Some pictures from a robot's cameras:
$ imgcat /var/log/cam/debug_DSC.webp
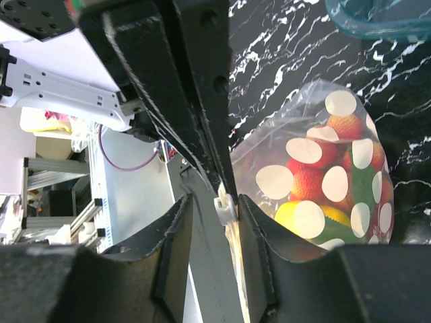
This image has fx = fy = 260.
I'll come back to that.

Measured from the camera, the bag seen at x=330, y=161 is eight inches away.
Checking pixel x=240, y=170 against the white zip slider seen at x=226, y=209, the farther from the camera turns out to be pixel x=240, y=170.
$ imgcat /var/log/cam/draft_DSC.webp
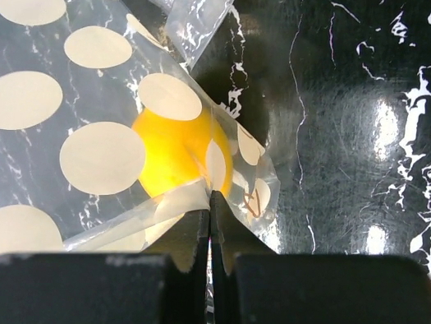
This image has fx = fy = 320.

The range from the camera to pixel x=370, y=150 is eight inches.
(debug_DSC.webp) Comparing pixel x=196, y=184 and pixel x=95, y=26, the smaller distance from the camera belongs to pixel x=95, y=26.
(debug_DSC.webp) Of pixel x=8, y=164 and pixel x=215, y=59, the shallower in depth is pixel x=215, y=59.
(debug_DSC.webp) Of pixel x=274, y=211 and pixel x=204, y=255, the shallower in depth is pixel x=274, y=211.
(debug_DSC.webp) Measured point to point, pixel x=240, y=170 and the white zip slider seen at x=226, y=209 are two inches apart.
